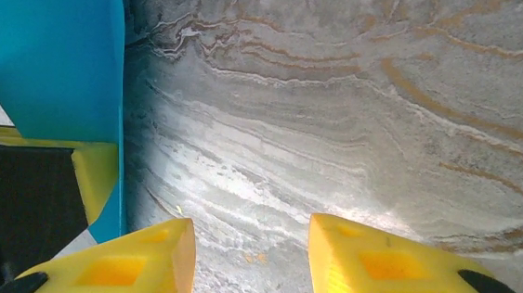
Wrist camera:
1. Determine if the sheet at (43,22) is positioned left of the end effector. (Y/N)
Y
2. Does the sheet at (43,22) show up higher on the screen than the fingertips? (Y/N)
Y
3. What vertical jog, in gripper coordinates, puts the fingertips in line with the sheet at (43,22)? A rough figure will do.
up 0.03 m
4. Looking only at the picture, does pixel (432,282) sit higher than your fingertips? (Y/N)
N
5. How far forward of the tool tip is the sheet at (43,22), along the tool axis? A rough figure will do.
0.09 m
